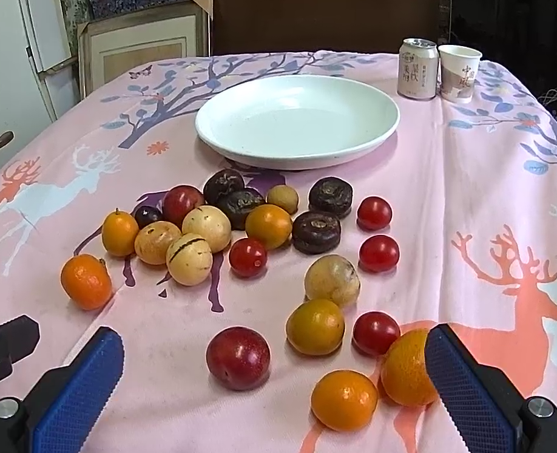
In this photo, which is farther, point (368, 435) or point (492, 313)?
point (492, 313)

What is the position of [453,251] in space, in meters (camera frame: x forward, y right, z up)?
(0.292, 0.148, -0.021)

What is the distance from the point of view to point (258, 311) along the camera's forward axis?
27.1 cm

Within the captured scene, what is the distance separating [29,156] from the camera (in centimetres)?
48.7

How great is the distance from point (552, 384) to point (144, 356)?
29.0 centimetres

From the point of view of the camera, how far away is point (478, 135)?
0.433 meters

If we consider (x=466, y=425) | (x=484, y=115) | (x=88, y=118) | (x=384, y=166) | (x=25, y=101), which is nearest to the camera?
(x=466, y=425)

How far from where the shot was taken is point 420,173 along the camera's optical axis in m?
0.387

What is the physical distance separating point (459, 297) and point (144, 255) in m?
0.254

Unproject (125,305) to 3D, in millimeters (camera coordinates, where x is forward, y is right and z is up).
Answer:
(281, -123, -64)

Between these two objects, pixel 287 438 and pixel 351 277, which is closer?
pixel 287 438

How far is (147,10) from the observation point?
126.6cm

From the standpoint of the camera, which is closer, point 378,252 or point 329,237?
point 378,252

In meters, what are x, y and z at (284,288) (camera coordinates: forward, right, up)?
(0.286, 0.004, -0.047)

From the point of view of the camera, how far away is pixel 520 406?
66 mm

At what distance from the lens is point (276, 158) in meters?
0.362

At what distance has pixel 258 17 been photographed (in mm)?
1205

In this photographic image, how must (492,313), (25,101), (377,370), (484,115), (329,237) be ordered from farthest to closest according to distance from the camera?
(25,101) → (484,115) → (329,237) → (492,313) → (377,370)

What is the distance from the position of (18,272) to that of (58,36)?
1.488m

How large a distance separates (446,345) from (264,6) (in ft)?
4.468

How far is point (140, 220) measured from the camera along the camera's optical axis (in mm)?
326

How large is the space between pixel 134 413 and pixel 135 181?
0.285 m

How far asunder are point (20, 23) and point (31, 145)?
107.7cm
